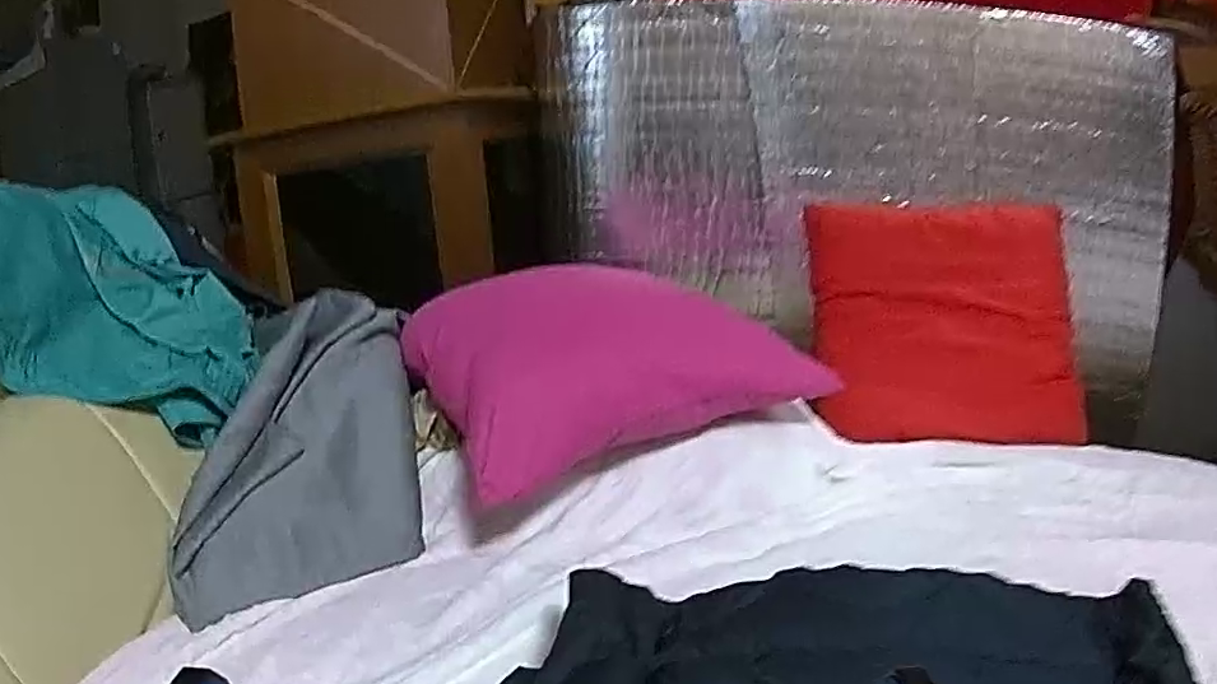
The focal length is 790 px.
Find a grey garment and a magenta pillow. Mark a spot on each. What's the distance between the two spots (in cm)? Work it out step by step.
Grey garment: at (303, 497), depth ≈ 76.3 cm
Magenta pillow: at (551, 366), depth ≈ 74.5 cm
Offset in the image plane ≈ 27.9 cm
Depth offset = 76.3 - 74.5 = 1.8 cm
Straight-line distance = √(offset in the image plane² + depth offset²) = √(27.9² + 1.8²) = 28.0 cm
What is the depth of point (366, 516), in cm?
77.4
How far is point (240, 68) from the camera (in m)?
1.052
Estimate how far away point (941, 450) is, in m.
0.859
